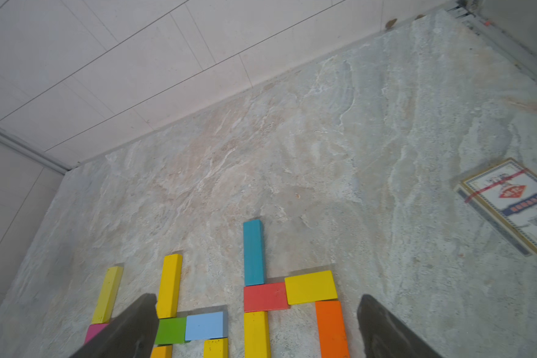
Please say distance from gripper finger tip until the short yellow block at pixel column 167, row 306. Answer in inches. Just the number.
11.7
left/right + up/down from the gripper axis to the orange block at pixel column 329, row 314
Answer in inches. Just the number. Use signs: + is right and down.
+3.4, +5.7
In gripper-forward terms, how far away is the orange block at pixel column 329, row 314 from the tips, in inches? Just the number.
3.6
